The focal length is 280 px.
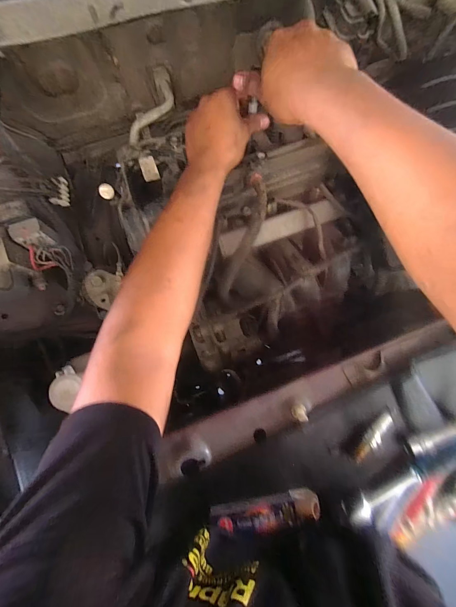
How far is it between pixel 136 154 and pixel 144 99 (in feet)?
0.617

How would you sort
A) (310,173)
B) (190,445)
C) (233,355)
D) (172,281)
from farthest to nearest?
(233,355)
(310,173)
(190,445)
(172,281)

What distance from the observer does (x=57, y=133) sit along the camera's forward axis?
54.1 cm

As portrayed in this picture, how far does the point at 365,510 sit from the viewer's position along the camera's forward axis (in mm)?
312

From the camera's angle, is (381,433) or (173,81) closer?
(381,433)

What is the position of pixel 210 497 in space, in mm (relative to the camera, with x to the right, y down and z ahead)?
(-24, 274, 400)

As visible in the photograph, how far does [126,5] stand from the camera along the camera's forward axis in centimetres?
28.6

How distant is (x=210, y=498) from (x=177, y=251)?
1.139 ft

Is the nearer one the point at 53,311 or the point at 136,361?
the point at 136,361

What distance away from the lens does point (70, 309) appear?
0.481 meters

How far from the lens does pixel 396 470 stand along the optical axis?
332 millimetres

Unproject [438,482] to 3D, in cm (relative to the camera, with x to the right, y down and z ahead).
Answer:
(24.4, 20.7, 32.7)

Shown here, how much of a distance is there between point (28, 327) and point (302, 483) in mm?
485

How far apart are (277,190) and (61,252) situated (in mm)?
347

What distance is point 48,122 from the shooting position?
52.7 centimetres

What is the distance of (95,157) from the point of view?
0.586 meters

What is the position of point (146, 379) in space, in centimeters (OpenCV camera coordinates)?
(-7.6, 7.1, 26.3)

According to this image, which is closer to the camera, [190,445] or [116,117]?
[190,445]

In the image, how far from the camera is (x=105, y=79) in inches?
19.83

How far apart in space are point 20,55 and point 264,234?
46.8 cm

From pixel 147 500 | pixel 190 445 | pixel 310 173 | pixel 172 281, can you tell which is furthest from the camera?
pixel 310 173

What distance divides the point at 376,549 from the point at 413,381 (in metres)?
0.181

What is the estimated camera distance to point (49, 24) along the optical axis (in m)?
0.290
